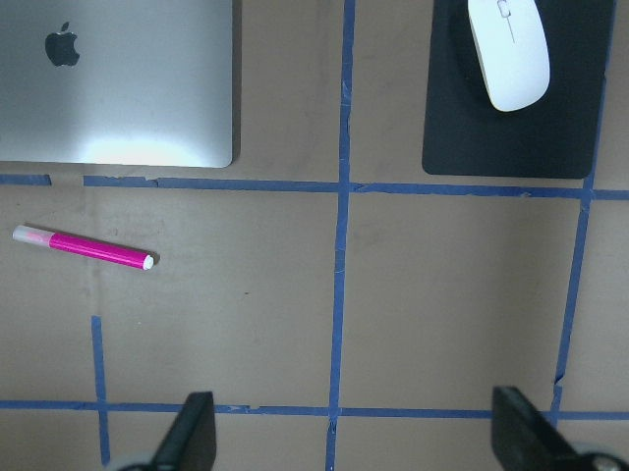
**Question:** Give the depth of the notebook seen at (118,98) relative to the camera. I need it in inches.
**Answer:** 16 inches

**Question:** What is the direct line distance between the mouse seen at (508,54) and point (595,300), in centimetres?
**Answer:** 26 centimetres

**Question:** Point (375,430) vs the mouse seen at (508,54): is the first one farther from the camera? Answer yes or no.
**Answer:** yes

